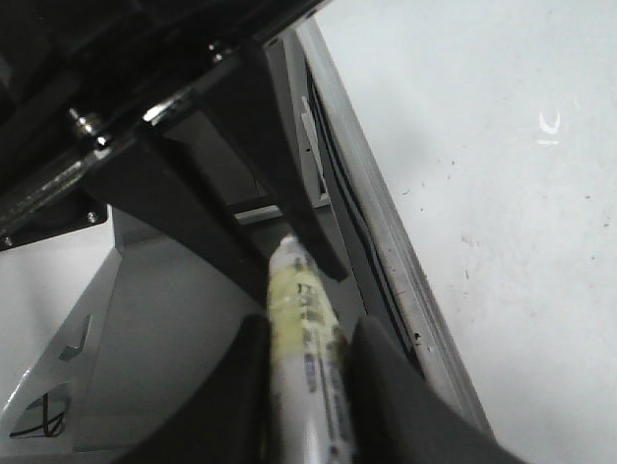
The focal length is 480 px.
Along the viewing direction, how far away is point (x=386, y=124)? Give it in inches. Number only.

11.5

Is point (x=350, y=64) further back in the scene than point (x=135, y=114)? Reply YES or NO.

YES

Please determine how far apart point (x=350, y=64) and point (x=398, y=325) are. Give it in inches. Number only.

7.2

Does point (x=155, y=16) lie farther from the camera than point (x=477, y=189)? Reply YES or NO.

NO

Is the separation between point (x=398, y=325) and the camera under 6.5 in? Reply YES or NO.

NO

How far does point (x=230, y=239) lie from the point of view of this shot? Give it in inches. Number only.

5.4

